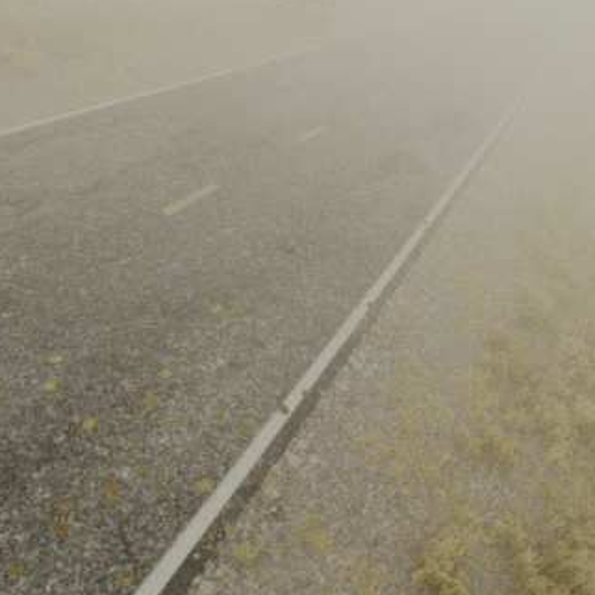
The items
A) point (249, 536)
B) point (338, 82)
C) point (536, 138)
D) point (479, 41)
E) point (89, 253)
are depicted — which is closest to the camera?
point (249, 536)

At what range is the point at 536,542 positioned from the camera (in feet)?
22.8

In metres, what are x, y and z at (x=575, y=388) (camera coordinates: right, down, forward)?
(4.64, 1.50, 9.59)

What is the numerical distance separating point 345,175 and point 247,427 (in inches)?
299

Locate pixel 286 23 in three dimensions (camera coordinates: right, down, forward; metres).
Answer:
(-0.38, -11.19, 24.05)

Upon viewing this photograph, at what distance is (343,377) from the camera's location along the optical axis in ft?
27.2

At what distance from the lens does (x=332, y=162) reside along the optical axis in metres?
13.5

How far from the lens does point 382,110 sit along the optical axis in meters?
17.4

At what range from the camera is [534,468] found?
786cm

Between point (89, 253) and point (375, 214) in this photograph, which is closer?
point (89, 253)

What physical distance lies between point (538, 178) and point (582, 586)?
13037mm

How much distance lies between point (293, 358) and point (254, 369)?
24.8 inches

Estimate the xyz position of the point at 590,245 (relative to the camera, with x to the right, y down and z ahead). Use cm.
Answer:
(706, -126, 1377)

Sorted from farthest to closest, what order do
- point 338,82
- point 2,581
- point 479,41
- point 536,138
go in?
point 479,41 → point 536,138 → point 338,82 → point 2,581

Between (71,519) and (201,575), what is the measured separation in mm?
1305

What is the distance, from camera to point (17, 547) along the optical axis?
5.34 meters

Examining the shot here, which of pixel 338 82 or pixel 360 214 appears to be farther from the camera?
pixel 338 82

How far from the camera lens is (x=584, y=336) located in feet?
33.5

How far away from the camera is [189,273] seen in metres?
8.91

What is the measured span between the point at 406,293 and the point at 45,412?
617 cm

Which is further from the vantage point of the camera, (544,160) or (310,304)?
(544,160)

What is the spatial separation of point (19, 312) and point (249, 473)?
11.3 ft
